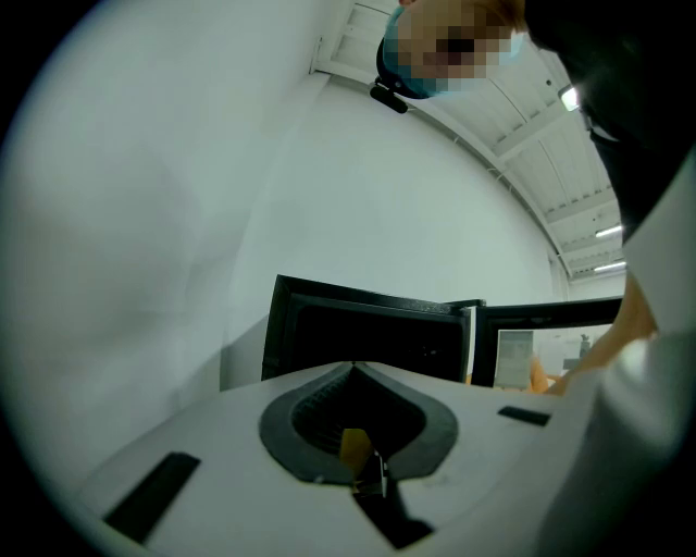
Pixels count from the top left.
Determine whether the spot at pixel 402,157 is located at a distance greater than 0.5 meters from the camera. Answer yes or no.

Yes.

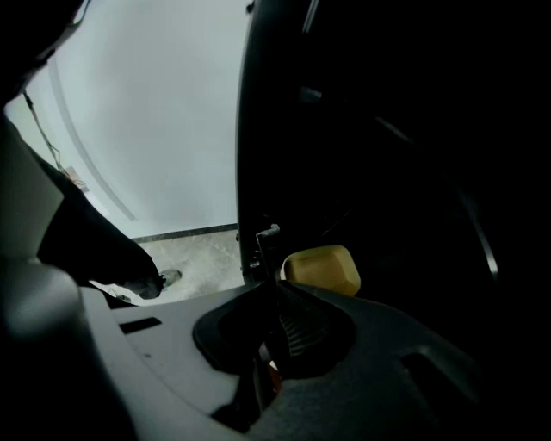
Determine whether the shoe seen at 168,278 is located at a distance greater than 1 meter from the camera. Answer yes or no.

No.

